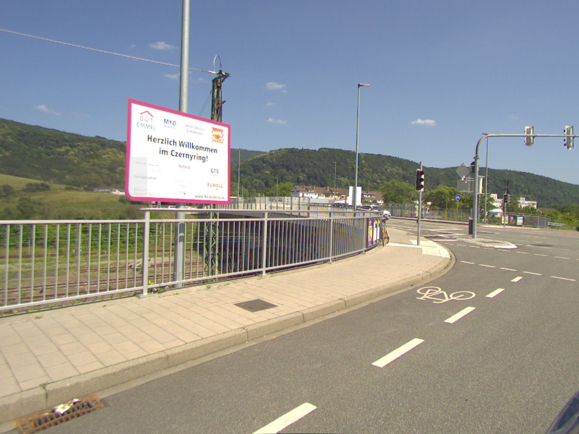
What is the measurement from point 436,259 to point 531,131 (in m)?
14.2

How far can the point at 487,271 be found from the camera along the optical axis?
8.98 meters

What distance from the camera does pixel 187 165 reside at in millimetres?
6334

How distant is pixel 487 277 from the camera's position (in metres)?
8.01

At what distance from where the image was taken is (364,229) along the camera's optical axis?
444 inches

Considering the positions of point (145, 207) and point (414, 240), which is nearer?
point (145, 207)

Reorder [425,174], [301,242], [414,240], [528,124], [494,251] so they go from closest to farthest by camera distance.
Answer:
[301,242] → [494,251] → [425,174] → [414,240] → [528,124]

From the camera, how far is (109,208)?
17.0 feet

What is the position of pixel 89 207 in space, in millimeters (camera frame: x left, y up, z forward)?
(2743, 121, 5020)

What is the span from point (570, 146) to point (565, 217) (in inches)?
1505

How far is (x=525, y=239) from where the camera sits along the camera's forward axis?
710 inches

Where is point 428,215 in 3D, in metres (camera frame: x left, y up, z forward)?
(-17.26, 0.14, 43.91)

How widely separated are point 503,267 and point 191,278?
38.1m

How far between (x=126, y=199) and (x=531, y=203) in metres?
52.3

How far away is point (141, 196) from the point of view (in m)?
5.76

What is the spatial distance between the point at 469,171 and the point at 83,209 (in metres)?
17.6

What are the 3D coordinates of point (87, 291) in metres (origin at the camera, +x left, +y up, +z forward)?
(19.32, -6.90, 35.23)

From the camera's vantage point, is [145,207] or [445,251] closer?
[145,207]

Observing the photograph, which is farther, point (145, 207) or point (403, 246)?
point (403, 246)

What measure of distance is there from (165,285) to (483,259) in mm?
34887

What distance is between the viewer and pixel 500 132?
59.9 ft

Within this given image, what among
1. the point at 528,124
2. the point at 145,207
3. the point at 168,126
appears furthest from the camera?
the point at 528,124

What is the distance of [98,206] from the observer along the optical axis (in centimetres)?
504
